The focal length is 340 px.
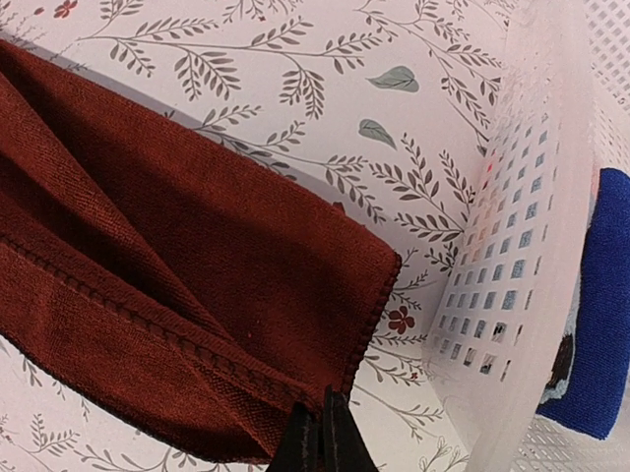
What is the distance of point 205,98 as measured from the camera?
0.502ft

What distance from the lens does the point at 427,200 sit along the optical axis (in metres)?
0.173

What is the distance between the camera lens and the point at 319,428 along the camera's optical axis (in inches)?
3.00

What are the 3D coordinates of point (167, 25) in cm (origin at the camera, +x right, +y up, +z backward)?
(-8.4, 11.8, -15.1)

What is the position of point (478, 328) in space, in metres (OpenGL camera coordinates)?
(0.057, -0.034, -0.106)

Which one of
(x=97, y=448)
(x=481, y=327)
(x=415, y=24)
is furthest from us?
(x=415, y=24)

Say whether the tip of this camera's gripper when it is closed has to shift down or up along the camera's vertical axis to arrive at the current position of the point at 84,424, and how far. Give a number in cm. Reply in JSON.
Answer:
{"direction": "down", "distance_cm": 4.6}

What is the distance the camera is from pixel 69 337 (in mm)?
125

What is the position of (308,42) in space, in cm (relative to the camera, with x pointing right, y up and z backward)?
(-0.5, 10.7, -16.7)

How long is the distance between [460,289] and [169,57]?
0.613 feet

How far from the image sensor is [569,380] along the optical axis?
10.8cm

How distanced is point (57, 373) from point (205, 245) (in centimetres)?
10.3

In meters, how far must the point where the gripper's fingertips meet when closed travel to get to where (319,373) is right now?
0.047

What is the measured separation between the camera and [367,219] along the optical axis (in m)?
0.165

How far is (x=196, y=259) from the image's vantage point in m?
0.141

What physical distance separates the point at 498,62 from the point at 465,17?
0.042 metres

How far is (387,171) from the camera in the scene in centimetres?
16.9

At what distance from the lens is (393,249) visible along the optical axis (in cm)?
16.6

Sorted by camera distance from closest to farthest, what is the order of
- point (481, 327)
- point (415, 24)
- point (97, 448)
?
point (481, 327)
point (97, 448)
point (415, 24)

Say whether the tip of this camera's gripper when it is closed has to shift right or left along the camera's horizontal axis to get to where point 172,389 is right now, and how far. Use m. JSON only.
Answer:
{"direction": "left", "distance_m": 0.068}

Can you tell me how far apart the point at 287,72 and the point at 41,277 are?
0.534 ft

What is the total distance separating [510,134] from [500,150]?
0.012 meters

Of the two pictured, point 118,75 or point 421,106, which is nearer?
point 118,75

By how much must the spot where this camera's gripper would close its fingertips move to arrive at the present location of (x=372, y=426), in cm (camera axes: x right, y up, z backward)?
(2.8, -4.9, -6.3)

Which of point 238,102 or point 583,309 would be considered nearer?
point 583,309

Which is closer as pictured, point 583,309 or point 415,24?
point 583,309

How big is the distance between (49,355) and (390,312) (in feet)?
0.572
